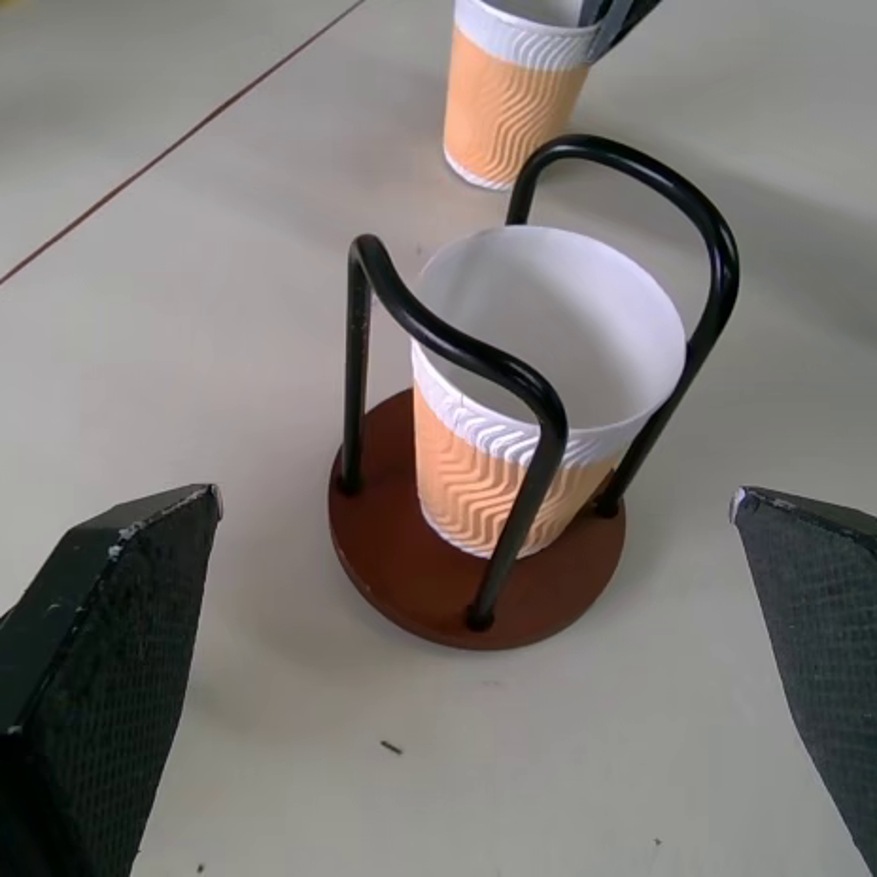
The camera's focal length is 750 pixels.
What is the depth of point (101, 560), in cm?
7.2
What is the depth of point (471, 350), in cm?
14.3
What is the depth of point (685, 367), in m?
0.192
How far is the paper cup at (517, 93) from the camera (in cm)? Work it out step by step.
True size ≈ 5.8 cm
Edge pixels: (448, 87), (576, 99)
Size in the image = √((576 − 448)² + (99 − 87)²) = 129 px
Depth = focal length × true size ÷ size in the image = 750 × 5.8 ÷ 129 = 33.7 cm
